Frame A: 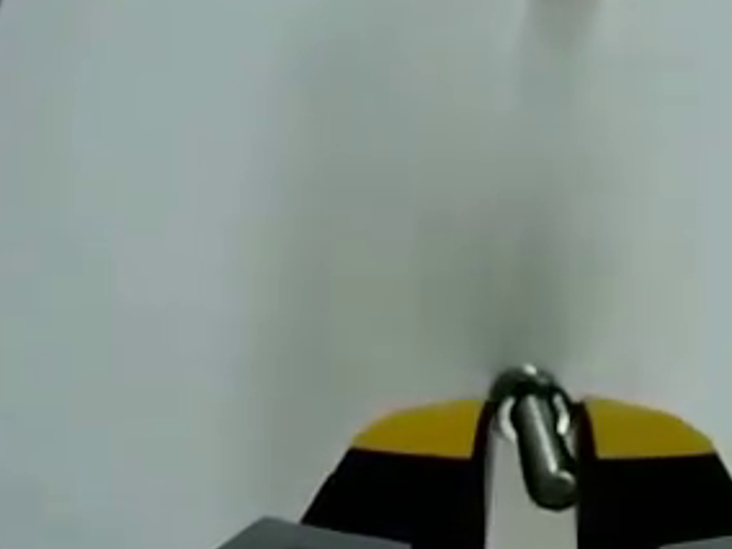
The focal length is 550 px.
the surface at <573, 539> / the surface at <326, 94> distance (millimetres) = 149
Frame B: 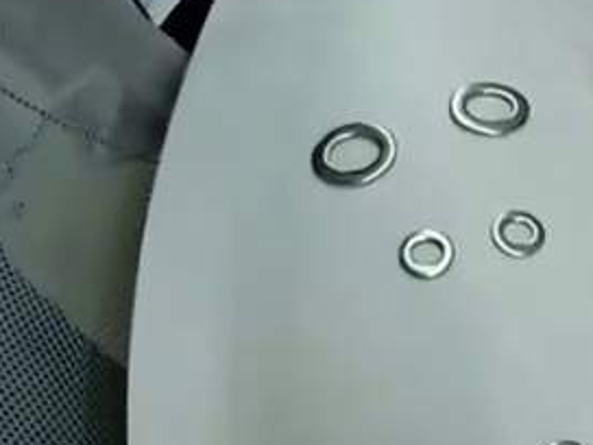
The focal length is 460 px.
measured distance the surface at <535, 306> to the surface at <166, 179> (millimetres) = 170
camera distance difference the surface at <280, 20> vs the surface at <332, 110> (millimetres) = 70
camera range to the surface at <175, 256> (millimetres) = 187
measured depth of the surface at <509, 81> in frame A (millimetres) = 137
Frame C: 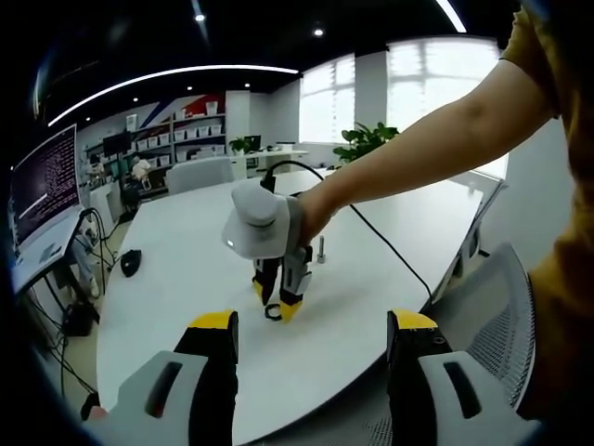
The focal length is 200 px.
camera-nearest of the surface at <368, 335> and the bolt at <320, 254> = surface at <368, 335>
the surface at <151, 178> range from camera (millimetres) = 3430
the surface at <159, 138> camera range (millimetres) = 3555
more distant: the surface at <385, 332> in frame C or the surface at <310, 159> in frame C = surface at <310, 159> in frame C
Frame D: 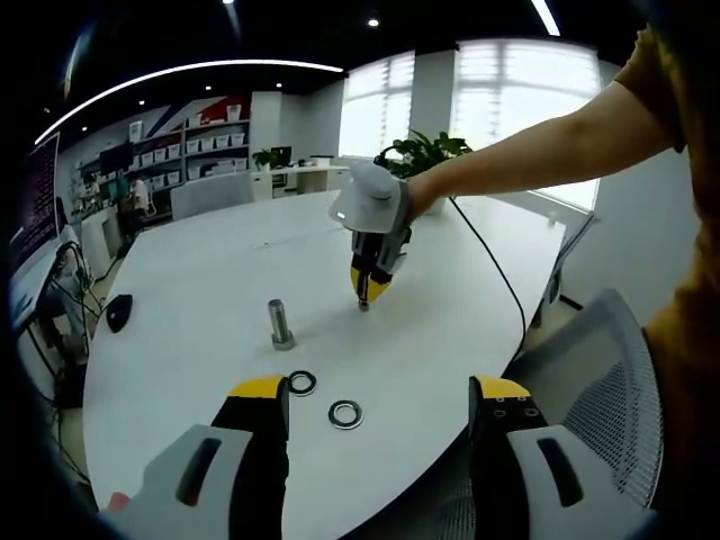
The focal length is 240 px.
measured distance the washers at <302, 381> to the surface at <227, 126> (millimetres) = 5964
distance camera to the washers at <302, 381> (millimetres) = 247
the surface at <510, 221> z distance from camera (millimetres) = 1131
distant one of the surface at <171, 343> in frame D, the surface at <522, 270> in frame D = surface at <522, 270> in frame D
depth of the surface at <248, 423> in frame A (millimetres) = 160
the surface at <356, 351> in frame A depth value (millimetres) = 151
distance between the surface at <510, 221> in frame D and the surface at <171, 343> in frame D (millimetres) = 1440
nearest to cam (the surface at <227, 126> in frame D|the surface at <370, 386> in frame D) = surface at <370, 386> in frame D
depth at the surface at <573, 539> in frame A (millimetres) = 143
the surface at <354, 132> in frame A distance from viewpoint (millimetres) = 146
